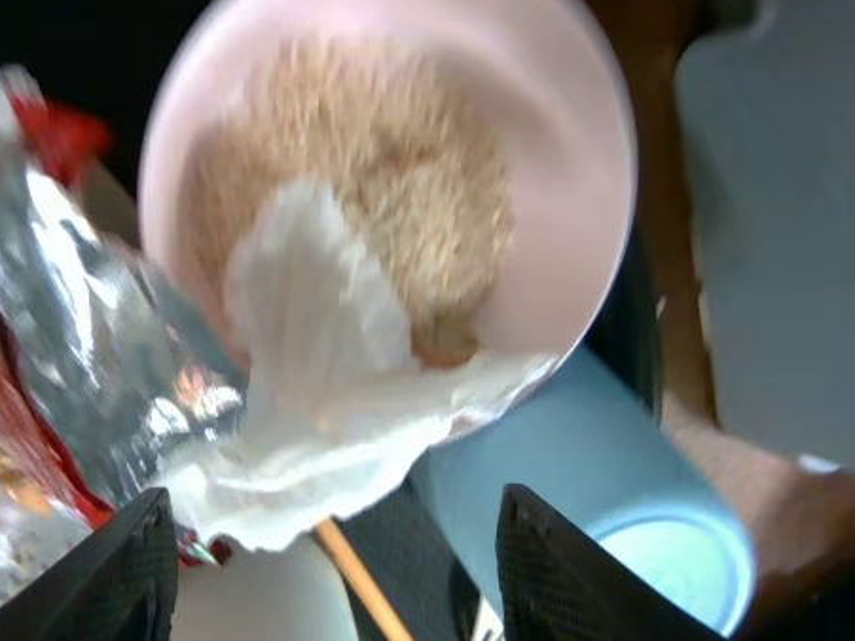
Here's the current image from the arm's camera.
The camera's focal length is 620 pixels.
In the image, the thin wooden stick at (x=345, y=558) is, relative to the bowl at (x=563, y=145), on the left.
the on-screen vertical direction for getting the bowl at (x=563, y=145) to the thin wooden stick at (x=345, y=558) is down
